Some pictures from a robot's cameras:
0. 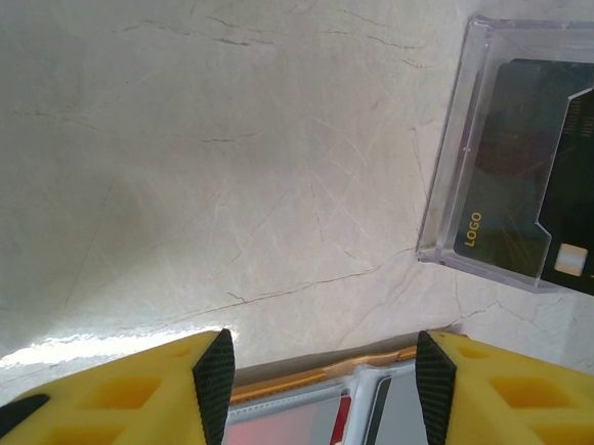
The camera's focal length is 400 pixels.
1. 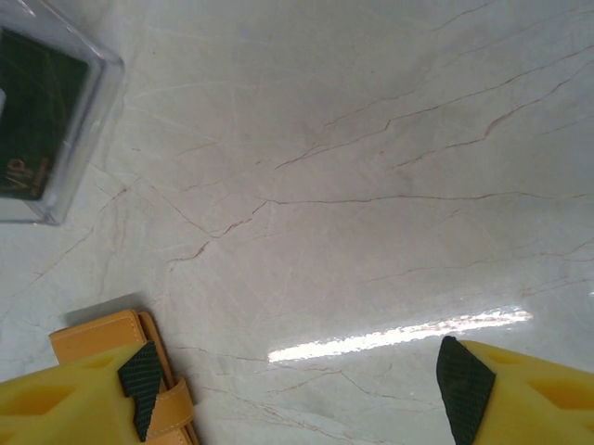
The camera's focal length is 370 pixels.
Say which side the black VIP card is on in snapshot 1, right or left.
left
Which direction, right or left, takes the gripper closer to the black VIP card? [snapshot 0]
right
